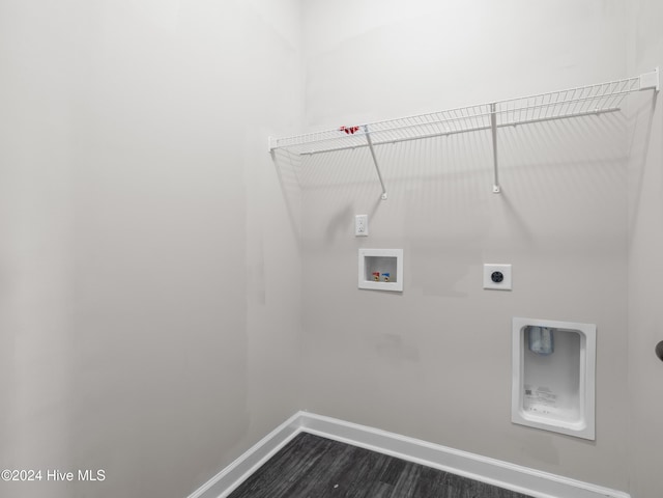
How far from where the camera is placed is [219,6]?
1.45 meters

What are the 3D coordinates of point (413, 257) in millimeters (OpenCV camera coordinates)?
(424, 45, 1709)

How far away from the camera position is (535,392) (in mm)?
1547

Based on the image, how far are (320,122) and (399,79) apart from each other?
494 millimetres

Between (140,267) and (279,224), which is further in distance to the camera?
(279,224)

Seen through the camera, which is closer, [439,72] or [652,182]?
[652,182]

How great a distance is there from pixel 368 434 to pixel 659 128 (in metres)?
1.81

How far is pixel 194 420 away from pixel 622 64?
223 cm

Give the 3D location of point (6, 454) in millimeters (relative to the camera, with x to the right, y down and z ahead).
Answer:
(-832, 527, 852)

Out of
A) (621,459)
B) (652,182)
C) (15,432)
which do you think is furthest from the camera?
(621,459)

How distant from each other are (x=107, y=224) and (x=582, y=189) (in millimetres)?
1804

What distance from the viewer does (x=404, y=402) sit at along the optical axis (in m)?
1.75

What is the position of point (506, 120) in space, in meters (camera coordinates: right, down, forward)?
(0.79, -0.58, 1.51)

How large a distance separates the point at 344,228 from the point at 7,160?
4.53ft

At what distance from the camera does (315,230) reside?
6.49ft

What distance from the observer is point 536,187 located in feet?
4.78

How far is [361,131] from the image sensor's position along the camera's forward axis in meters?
1.70

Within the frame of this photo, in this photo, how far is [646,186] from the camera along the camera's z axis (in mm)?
1173

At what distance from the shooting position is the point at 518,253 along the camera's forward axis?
1493 millimetres

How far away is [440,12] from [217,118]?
1212mm

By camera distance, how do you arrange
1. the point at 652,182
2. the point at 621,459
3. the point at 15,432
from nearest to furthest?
the point at 15,432
the point at 652,182
the point at 621,459

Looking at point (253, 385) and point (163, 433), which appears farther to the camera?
point (253, 385)

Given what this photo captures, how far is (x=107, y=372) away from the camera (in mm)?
1068
